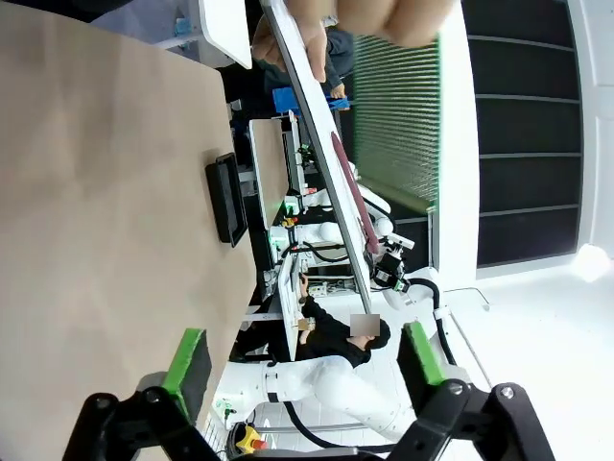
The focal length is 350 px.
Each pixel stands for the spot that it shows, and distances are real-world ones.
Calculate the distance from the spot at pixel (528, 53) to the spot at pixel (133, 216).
5.29 m
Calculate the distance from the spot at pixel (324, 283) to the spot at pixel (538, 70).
4.56 m
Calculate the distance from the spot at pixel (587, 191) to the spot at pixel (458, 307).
2.99 m
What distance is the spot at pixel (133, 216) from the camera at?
0.39 m
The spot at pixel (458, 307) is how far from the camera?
4.32 m
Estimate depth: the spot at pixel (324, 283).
5.28 m
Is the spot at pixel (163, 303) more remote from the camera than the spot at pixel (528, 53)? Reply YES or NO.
NO
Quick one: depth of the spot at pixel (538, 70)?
3.74 m
